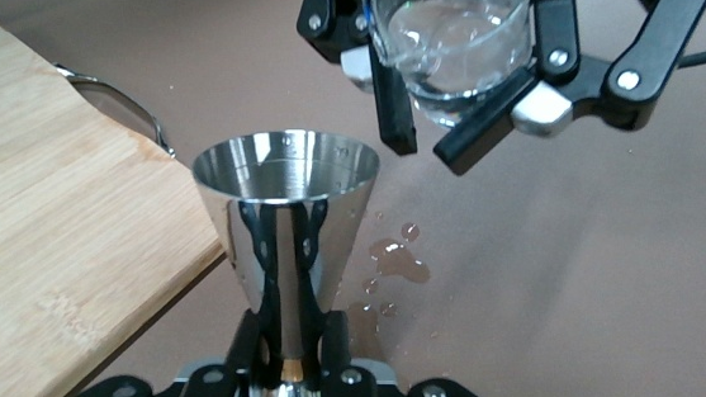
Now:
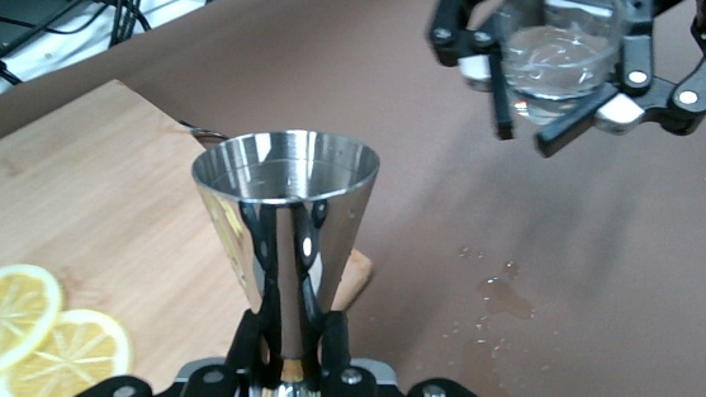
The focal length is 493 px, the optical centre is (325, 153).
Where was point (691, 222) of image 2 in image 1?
[610, 192]
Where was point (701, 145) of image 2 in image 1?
hidden
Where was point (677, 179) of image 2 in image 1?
[600, 150]
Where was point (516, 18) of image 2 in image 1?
moved
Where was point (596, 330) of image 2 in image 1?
[496, 297]
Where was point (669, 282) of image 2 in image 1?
[581, 250]
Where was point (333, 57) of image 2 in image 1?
[248, 16]
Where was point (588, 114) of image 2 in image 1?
moved
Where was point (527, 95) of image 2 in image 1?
moved
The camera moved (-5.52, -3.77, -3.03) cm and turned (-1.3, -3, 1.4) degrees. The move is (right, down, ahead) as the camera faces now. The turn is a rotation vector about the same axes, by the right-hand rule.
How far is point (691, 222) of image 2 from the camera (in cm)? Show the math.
Match in image 1: (610, 192)
Lens distortion: small
With the camera's turn undone = (610, 192) rotated by (1.3, 3, -1.4) degrees = (646, 174)
Disparity in y = 174 - 222 = -48 px
Pixels from centre = 174 - 153 = 21 px
Depth = (focal length · move down - pixels from centre · move ahead) / disparity = (493 · (-3.77) - 21 · (-3.03)) / (-48) = (-1858.61 - (-63.63)) / (-48) = -1794.98 / (-48) = 37.4 cm
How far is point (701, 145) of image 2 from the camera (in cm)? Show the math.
Match in image 1: hidden, so can't triangulate
Estimated depth ≈ 43.2 cm
